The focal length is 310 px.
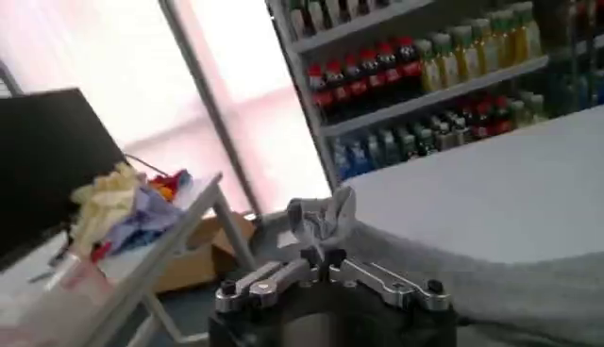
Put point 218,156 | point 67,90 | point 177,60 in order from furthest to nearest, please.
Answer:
point 218,156 > point 177,60 > point 67,90

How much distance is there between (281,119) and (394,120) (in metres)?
0.741

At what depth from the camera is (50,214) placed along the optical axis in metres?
0.723

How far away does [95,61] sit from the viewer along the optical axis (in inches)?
75.74

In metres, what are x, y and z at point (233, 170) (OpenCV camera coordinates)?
(-0.465, -0.048, 2.092)

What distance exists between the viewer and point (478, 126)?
1257 mm

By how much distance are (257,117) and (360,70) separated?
34.95 inches

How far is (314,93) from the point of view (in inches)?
51.30

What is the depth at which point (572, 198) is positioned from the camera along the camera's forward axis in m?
0.348

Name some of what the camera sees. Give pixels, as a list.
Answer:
- grey fabric [321, 219]

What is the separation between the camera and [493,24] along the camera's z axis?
1162 mm

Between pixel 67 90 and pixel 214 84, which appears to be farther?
pixel 214 84

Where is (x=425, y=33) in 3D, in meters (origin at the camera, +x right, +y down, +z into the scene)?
(0.577, -0.680, 1.462)

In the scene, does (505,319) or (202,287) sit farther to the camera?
(202,287)

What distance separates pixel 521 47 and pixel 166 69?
5.985 ft

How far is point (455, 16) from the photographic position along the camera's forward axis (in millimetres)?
1433

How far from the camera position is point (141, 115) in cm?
203.3

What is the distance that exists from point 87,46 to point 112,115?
427 millimetres
